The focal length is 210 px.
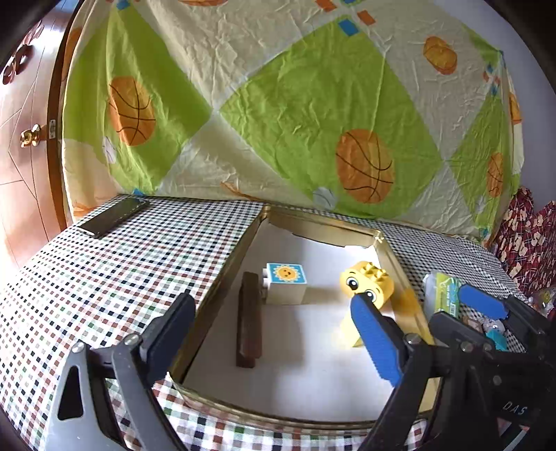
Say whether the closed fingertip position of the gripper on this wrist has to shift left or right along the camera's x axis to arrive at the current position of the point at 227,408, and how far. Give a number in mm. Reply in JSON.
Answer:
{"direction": "left", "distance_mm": 23}

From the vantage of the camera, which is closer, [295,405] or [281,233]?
[295,405]

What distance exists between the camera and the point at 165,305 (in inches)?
7.59

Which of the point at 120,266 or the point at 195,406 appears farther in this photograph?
the point at 120,266

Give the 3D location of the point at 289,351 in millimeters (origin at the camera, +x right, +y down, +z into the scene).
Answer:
(15, 99, 163)

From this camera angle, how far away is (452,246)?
1.417ft

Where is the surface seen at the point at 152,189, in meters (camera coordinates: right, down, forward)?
(-0.258, -0.104, 0.399)

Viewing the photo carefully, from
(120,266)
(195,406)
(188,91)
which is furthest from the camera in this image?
(188,91)

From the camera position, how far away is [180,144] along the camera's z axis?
0.374 m

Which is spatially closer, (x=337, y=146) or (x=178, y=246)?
(x=178, y=246)

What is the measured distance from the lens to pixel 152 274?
0.227 m

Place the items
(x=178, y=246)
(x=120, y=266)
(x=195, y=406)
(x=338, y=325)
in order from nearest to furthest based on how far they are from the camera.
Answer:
(x=195, y=406) → (x=338, y=325) → (x=120, y=266) → (x=178, y=246)

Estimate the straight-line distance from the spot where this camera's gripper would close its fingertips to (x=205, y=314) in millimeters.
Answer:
64

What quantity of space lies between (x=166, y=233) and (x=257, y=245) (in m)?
0.151

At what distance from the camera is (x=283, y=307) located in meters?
0.209

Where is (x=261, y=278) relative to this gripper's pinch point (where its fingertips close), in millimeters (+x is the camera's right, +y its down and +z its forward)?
(-11, 13, 108)

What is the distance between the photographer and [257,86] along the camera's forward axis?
315 mm

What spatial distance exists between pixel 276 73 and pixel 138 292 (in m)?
0.406

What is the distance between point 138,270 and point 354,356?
0.857 ft

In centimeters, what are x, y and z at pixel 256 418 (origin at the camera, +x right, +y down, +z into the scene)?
(-0.8, 9.8, 8.3)

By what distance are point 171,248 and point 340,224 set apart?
0.844ft

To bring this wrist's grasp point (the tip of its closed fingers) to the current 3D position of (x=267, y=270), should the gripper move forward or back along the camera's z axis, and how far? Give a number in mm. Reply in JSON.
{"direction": "forward", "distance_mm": 85}

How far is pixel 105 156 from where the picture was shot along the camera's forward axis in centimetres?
36.1

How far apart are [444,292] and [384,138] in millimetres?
322

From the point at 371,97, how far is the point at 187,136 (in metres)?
0.377

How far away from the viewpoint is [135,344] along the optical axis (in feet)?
0.208

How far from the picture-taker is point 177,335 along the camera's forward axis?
8.4cm
